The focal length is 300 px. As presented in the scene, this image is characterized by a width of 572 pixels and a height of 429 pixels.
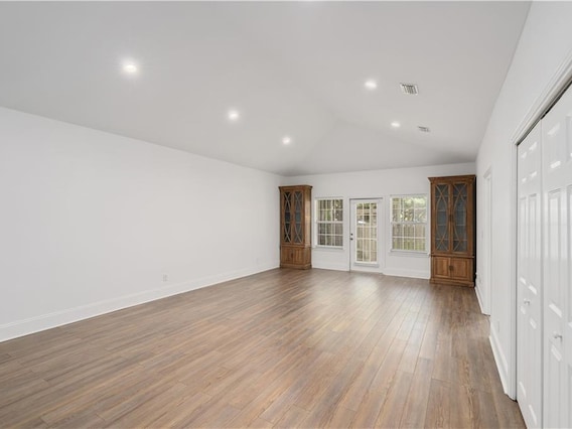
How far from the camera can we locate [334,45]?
282cm

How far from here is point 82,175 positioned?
427cm

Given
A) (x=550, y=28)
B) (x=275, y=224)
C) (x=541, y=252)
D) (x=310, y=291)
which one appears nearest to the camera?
(x=550, y=28)

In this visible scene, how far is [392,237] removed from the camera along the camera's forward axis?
761cm

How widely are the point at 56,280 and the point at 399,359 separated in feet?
14.4

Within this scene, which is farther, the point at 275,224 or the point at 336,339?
the point at 275,224

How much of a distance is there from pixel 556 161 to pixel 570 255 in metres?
0.48

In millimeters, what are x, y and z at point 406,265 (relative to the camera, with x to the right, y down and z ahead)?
(2956, 1252, 7396)

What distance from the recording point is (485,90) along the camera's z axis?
3034 millimetres

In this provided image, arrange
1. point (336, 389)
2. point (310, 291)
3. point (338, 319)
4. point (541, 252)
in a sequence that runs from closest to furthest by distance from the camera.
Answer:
1. point (541, 252)
2. point (336, 389)
3. point (338, 319)
4. point (310, 291)

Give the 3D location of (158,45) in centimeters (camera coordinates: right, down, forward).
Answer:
(-139, -183, 323)

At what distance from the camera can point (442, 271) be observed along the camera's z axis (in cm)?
659

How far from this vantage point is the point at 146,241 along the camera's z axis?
5.15 m

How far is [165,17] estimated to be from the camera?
2877 mm

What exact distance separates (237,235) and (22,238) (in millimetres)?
4163

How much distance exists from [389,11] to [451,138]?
363 centimetres

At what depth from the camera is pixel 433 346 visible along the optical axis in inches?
134

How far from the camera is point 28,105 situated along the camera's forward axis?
3.60 m

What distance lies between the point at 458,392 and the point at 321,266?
6.11m

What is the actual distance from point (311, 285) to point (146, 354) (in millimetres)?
3861

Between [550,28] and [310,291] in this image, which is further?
[310,291]

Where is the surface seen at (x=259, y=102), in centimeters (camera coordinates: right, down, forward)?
(-45, -190, 506)

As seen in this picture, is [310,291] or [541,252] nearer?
[541,252]
